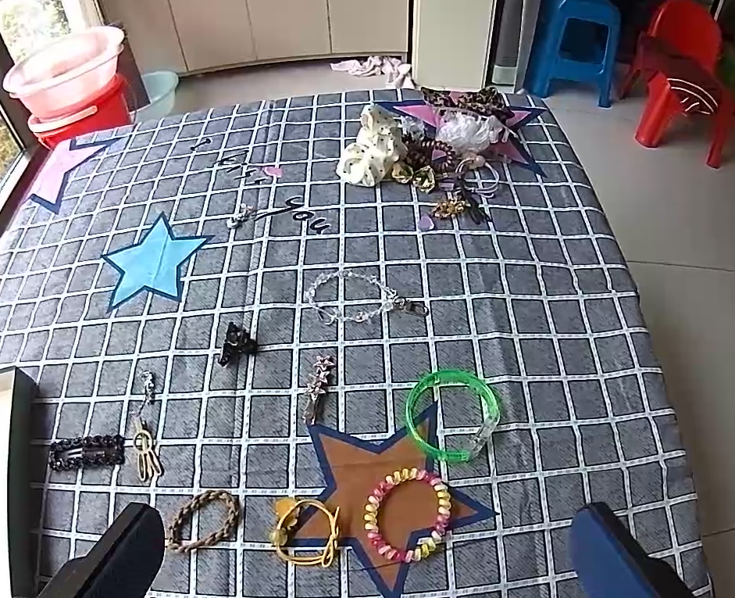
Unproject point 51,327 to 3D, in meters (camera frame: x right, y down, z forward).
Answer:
(-0.343, 0.019, 0.442)

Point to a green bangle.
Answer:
[450, 414]

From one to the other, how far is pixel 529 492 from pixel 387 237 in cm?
28.3

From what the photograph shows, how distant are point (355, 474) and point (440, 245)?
0.802ft

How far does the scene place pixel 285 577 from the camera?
1.008ft

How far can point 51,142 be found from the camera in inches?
47.21

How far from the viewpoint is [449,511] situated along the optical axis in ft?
1.071

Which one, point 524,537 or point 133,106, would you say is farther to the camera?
point 133,106

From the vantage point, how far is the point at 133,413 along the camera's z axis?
0.385 m

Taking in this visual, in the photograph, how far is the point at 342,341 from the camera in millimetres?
422

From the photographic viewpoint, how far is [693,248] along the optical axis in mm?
1238

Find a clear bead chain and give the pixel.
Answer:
(362, 299)

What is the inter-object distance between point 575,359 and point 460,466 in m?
0.152

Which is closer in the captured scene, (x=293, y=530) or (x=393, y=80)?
(x=293, y=530)

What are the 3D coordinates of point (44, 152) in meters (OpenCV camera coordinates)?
(-1.127, -0.568, 1.375)

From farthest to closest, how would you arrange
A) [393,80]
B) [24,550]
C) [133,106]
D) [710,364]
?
1. [393,80]
2. [133,106]
3. [710,364]
4. [24,550]

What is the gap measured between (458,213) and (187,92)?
163.0 cm

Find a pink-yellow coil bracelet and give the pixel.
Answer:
(407,516)

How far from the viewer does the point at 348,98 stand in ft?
2.140

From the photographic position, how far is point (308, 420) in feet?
1.242
